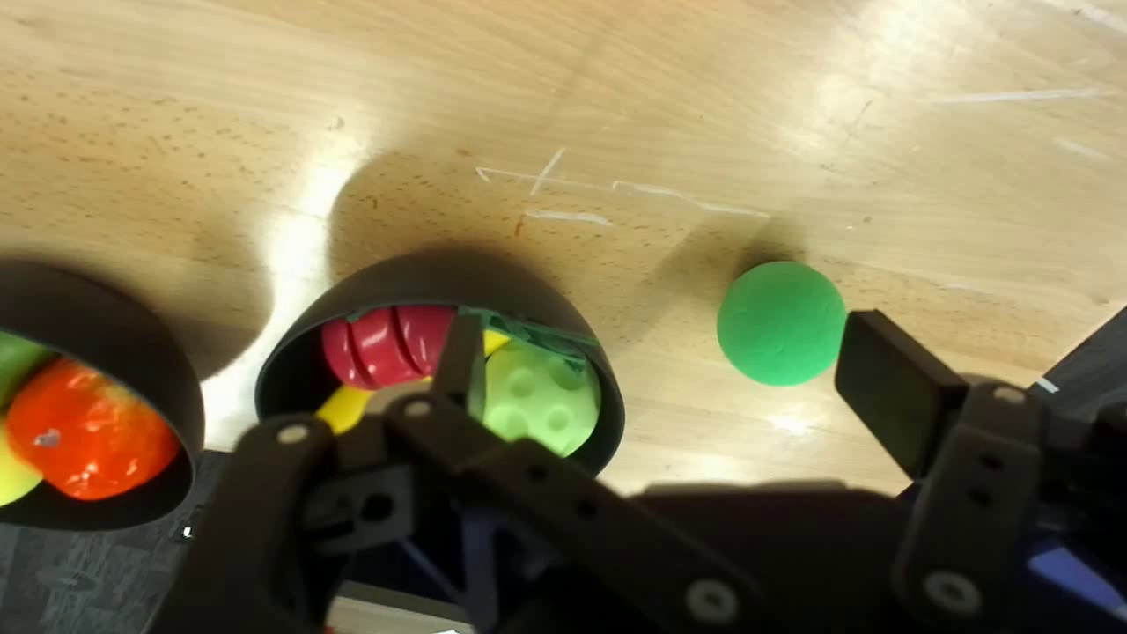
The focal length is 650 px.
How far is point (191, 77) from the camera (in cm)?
26.0
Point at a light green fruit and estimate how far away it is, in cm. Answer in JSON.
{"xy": [541, 397], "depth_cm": 30.5}
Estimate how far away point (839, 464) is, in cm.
42.6
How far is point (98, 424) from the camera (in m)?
0.300
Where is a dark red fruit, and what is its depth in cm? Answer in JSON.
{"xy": [387, 343], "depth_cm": 26.3}
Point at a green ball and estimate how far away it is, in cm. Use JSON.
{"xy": [780, 323], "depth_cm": 29.3}
